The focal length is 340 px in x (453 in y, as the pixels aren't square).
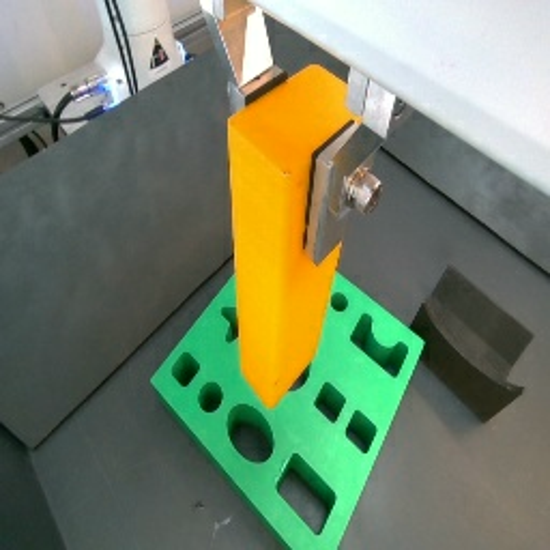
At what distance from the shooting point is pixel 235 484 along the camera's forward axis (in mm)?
339

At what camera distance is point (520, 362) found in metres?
0.445

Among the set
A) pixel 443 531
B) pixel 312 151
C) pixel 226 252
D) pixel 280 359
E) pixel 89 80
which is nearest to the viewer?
pixel 312 151

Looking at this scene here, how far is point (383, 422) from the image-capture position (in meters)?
0.358

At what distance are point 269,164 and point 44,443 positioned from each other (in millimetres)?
421

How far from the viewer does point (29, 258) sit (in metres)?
0.341

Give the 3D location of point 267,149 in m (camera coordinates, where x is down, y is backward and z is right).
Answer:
(-0.033, -0.116, 0.000)

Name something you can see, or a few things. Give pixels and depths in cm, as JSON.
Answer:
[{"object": "green block", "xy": [299, 430], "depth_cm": 35.3}]

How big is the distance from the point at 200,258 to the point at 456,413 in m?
0.368

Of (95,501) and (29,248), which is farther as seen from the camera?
(95,501)

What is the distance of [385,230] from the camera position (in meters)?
0.547

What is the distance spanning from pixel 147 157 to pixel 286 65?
256mm

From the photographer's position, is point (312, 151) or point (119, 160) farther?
point (119, 160)

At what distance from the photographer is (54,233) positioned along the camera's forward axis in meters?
0.354

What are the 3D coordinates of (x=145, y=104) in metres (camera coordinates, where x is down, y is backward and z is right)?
(-0.157, -0.404, -0.149)

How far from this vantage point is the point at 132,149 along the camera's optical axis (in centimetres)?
40.1

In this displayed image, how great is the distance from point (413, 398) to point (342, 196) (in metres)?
0.369

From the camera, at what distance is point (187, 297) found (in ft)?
1.575
